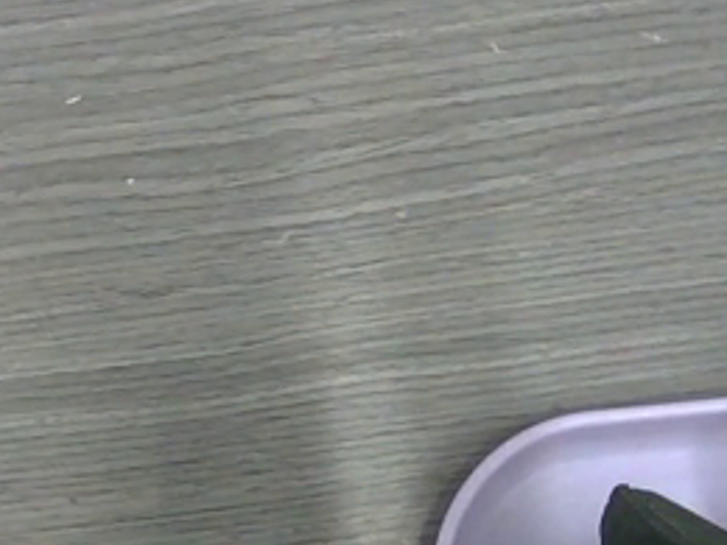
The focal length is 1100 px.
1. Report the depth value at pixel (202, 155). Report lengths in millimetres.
236 mm
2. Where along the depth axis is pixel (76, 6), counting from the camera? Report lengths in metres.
0.241 m
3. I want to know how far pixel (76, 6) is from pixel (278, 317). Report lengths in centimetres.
8.1 cm
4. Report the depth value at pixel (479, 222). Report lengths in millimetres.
238 mm
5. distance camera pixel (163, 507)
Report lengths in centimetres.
22.1 cm
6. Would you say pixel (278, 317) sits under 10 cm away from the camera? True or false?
false
